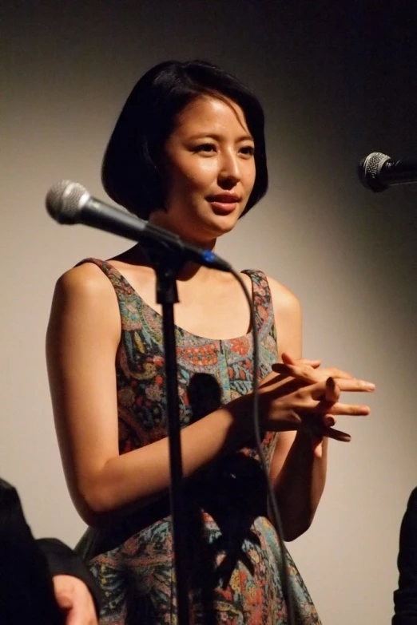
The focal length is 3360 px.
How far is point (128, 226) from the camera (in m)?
4.074
